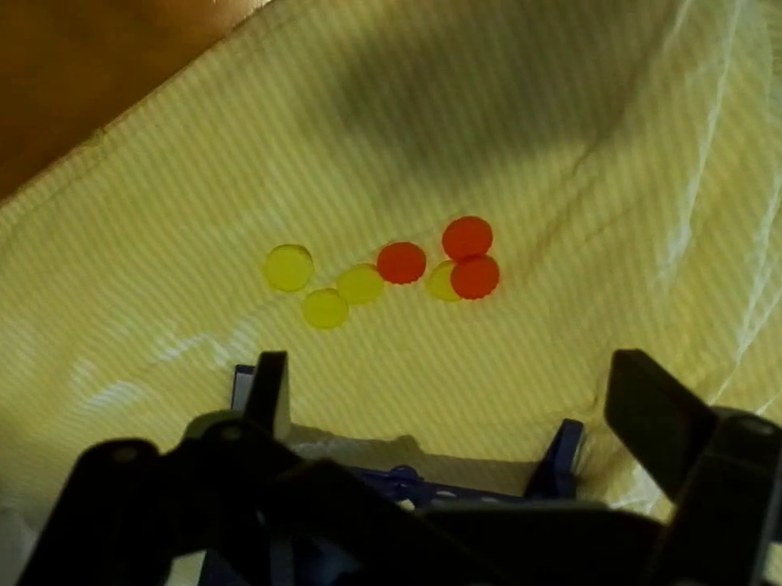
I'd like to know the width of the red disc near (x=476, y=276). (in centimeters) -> ~3 cm.
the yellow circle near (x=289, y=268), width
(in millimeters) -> ~34 mm.
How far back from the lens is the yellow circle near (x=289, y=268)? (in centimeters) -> ~39 cm.
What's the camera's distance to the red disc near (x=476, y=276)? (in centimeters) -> ~39 cm.
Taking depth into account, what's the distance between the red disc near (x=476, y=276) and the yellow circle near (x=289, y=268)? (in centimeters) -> ~12 cm.
